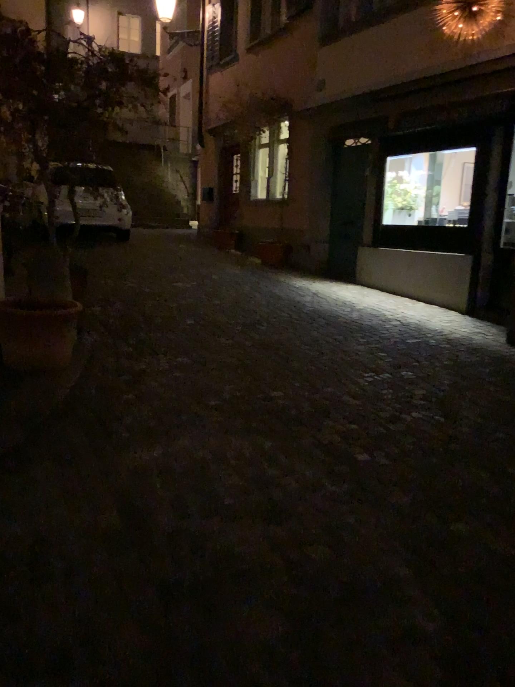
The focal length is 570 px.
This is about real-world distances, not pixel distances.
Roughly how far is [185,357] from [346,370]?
1254 millimetres

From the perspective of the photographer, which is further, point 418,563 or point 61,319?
point 61,319

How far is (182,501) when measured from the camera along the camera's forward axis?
2480mm

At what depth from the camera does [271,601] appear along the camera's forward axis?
6.24ft

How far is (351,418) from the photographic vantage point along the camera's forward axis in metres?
3.46

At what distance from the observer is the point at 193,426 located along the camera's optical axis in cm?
328

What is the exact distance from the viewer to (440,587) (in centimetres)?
201

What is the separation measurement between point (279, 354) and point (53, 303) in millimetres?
1783

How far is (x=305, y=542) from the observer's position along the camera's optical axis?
224 cm

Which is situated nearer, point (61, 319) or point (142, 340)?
point (61, 319)

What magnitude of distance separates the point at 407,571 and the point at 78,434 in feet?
6.14

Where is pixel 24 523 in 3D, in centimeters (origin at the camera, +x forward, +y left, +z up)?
(226, 92, -74)

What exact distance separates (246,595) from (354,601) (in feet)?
1.19

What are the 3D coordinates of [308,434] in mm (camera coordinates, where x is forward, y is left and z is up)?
(3217, -294, -558)

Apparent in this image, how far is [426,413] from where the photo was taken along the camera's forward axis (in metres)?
3.59

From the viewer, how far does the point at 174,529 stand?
2295mm

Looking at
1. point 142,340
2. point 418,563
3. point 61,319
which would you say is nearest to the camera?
point 418,563

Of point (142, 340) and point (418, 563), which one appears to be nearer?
point (418, 563)

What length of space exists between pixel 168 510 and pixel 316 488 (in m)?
0.70

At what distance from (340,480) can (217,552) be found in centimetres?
82

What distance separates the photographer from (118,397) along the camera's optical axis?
3660 mm

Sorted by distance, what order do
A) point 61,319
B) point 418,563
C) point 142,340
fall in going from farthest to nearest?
point 142,340 > point 61,319 > point 418,563

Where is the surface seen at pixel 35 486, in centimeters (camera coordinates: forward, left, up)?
(255, 99, -67)
